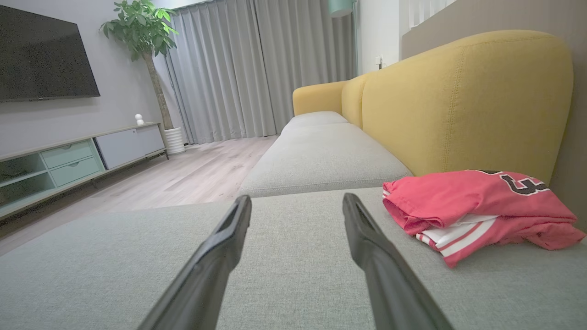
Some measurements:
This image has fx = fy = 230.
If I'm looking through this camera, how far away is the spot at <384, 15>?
I'd say 1.834 m.
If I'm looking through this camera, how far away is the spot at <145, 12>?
I'd say 2.655 m.
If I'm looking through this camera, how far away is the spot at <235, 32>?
I'd say 3.327 m.
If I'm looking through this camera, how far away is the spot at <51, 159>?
I'd say 1.641 m.
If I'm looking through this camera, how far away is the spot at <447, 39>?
I'd say 1.000 m.
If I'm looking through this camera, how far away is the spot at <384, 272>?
I'd say 0.069 m.
